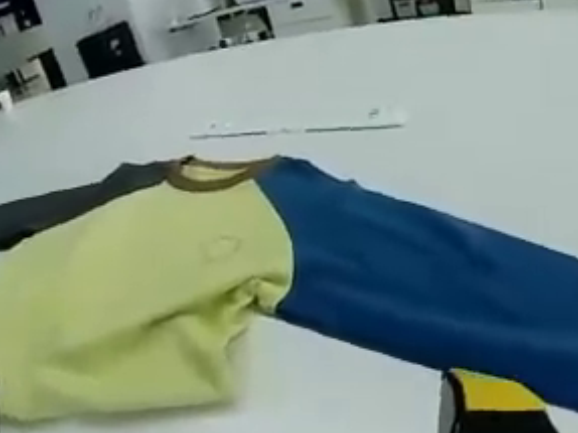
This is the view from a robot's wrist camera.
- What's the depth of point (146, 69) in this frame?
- 46.7 inches.
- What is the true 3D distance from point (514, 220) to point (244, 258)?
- 8.0 inches.
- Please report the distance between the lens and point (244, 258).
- 12.1 inches.
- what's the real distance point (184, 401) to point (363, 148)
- 12.2 inches.
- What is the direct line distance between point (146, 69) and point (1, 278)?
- 39.3 inches.
